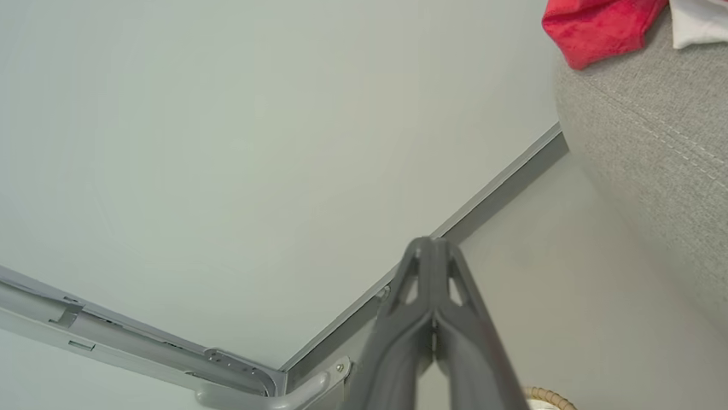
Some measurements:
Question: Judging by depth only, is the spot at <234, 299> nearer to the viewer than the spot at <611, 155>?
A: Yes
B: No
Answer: B

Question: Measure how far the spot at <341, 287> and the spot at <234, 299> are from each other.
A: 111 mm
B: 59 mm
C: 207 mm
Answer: C

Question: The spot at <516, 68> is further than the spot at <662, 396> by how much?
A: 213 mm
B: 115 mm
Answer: A

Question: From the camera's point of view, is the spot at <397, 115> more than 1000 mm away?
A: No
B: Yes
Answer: A

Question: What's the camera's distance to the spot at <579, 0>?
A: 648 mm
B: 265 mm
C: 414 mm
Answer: B

